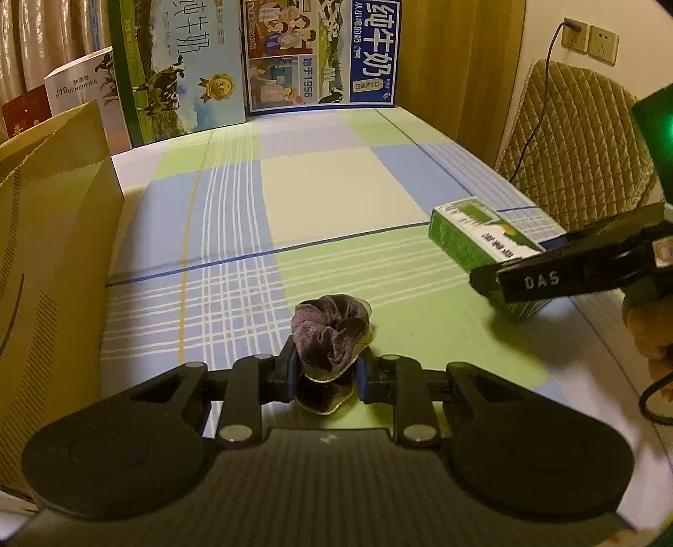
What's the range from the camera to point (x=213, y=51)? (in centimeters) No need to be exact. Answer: 37 cm
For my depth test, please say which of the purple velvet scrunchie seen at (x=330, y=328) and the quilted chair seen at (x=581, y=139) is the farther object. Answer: The quilted chair
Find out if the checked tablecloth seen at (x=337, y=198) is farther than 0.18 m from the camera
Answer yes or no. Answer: Yes
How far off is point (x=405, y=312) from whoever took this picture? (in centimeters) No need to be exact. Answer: 21 cm
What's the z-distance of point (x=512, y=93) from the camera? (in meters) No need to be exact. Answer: 0.71 m
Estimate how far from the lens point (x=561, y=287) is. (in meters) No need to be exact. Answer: 0.12 m
